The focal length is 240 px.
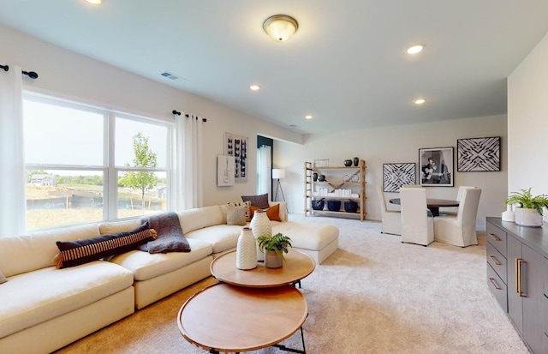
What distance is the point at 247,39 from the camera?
2.34m

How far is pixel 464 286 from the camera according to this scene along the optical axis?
263 centimetres

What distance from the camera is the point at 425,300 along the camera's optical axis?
2342 millimetres

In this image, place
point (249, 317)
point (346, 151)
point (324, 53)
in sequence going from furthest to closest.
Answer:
point (346, 151) > point (324, 53) > point (249, 317)

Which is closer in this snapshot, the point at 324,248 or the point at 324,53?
the point at 324,53

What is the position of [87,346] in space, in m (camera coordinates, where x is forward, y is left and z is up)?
(1.72, 1.32, -1.20)

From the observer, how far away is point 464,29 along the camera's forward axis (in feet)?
7.07

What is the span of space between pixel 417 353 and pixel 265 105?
3.97 metres

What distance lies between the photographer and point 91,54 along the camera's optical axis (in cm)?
268

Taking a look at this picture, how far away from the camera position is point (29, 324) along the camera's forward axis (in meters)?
1.51

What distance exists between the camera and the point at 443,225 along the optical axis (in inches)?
171

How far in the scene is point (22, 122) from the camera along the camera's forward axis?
227cm

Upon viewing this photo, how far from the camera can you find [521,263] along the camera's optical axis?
1684 mm

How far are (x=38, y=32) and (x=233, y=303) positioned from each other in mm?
2992

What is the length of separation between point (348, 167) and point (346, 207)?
1.09 metres

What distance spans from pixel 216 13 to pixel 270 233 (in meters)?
1.91

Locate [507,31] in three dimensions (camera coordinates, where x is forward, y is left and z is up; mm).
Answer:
(2184, -2099, 1309)

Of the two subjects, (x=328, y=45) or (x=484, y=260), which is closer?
(x=328, y=45)

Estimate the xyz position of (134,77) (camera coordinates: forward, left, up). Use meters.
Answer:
(3.22, 1.84, 1.32)

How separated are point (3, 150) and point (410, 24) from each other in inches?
148

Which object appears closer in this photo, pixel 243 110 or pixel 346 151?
pixel 243 110

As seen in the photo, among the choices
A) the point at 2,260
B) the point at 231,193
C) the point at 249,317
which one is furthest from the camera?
the point at 231,193

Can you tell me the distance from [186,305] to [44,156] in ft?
7.70
